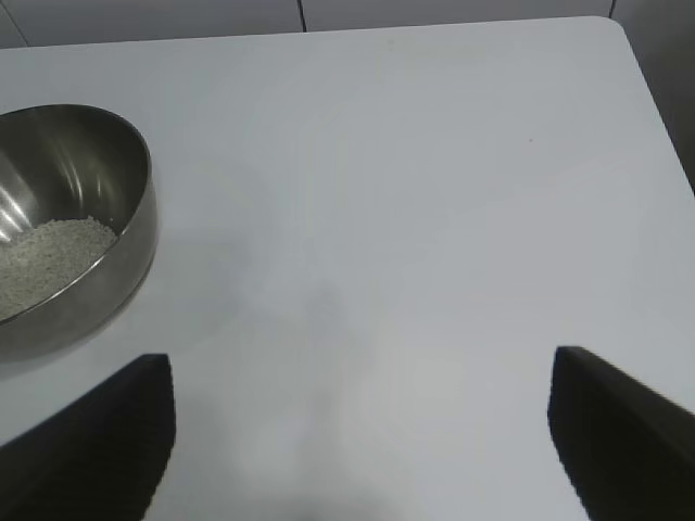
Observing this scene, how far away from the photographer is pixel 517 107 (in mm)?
529

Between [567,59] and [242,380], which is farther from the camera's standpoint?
[567,59]

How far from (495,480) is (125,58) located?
0.572 metres

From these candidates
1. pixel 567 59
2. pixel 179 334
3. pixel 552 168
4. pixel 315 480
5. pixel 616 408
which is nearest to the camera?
pixel 616 408

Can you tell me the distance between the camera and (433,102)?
1.783 feet

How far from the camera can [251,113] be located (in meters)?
0.549

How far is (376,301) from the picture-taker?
39.9cm

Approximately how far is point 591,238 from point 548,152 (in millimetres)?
99

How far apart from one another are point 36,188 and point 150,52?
0.817 feet

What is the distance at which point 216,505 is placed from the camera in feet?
1.032

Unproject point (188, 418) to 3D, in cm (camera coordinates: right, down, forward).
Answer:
(-10.1, 10.6, 34.9)

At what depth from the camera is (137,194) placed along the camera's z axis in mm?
428

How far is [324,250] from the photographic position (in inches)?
17.02

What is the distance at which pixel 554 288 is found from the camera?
15.67 inches

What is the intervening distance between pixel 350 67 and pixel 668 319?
1.264 ft

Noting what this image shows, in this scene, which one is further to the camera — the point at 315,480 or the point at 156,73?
the point at 156,73

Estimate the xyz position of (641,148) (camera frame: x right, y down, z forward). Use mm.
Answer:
(250, -87, 484)

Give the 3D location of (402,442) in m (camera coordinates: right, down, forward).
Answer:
(0.030, 0.115, 0.332)

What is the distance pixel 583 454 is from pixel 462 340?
0.886 ft

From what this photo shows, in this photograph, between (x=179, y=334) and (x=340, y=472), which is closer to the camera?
(x=340, y=472)

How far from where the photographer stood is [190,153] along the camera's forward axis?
0.516 metres

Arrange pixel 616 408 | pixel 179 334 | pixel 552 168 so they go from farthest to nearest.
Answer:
pixel 552 168 > pixel 179 334 > pixel 616 408

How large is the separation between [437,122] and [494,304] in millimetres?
207
